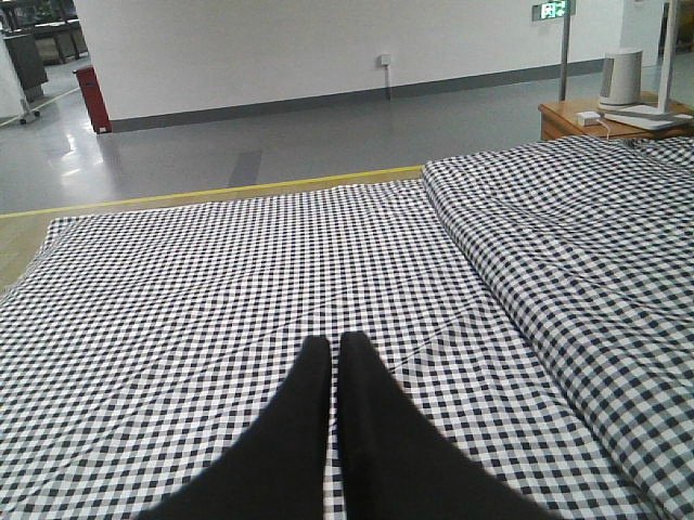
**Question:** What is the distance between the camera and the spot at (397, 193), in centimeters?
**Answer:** 141.9cm.

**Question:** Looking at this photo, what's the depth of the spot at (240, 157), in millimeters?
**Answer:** 3752mm.

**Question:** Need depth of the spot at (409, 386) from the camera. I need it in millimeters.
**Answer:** 758mm.

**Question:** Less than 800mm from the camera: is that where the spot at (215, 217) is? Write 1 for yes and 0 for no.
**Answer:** 0

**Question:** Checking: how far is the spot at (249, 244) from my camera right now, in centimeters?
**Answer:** 124.1cm.

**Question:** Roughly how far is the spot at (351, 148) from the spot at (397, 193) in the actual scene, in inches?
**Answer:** 88.3in.

